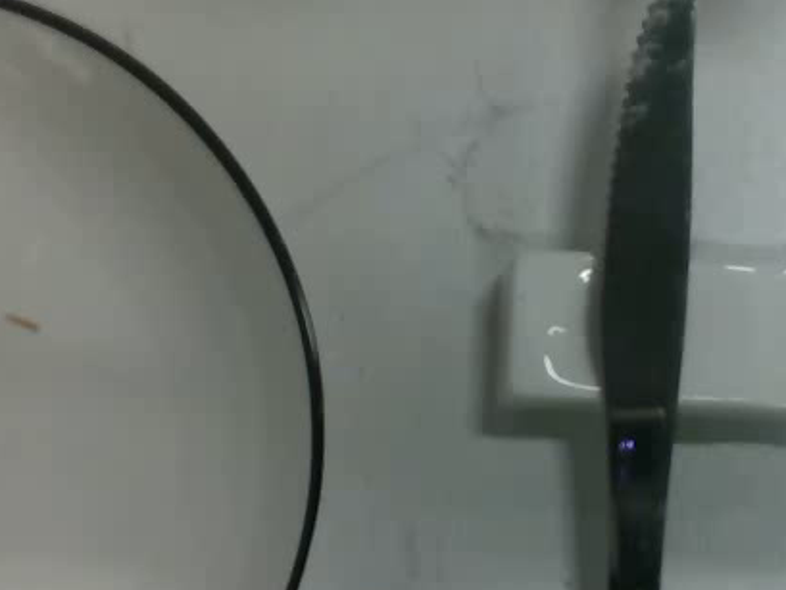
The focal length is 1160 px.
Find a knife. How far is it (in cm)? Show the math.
Position in the image: (646, 264)
Opposite edges: (603, 393), (676, 397)
Span in the image = sqrt((676 - 603)**2 + (397 - 393)**2) = 73 px
Actual span ~ 1.4 cm
Distance = focal length * actual span / span in the image = 1160 * 1.4 / 73 = 22.2 cm
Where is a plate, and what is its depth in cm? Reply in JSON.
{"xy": [81, 419], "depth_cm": 24.0}
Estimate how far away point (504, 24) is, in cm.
25.3
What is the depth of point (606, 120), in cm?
25.0
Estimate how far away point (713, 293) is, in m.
0.231
